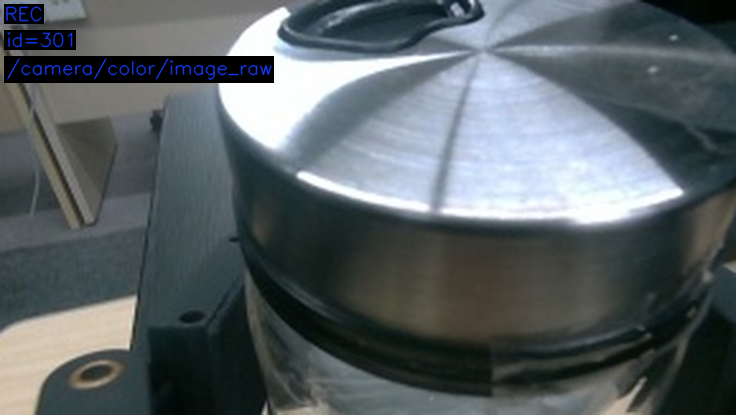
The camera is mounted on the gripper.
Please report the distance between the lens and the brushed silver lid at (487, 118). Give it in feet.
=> 0.2
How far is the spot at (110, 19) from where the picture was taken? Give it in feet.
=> 4.6
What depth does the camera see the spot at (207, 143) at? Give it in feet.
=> 0.9
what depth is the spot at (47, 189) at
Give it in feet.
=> 6.0
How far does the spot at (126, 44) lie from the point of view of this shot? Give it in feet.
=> 4.7
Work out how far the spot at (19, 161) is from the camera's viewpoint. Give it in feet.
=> 6.6
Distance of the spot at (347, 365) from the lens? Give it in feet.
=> 0.2
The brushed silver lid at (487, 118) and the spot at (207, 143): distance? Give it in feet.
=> 0.7
